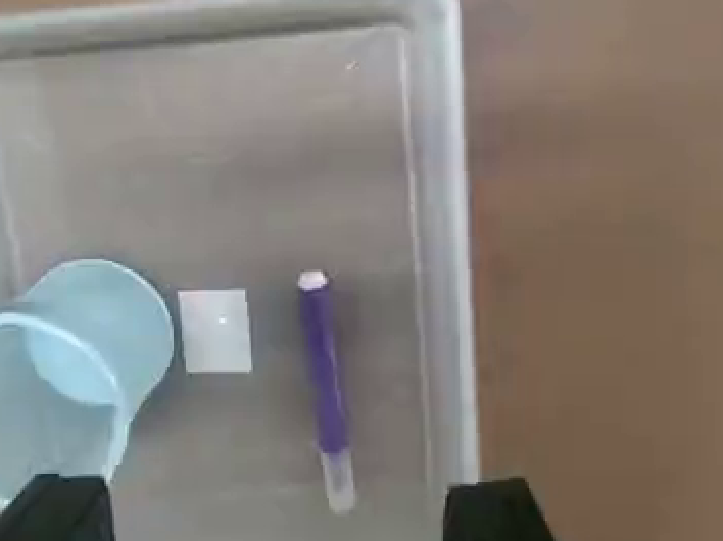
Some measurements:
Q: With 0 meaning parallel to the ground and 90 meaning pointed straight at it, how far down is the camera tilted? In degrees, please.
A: 74
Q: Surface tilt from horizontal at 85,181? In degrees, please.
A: 0
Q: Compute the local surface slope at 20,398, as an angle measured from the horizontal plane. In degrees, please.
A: 83
